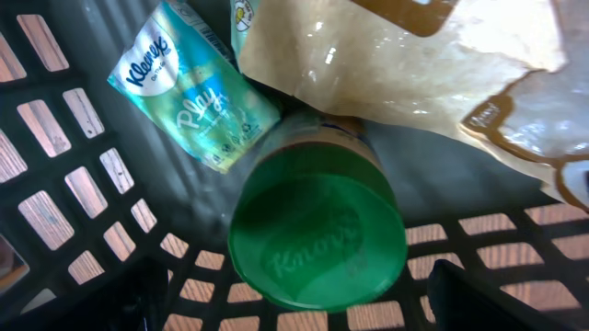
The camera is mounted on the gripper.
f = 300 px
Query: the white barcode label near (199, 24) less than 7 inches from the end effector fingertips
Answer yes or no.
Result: Yes.
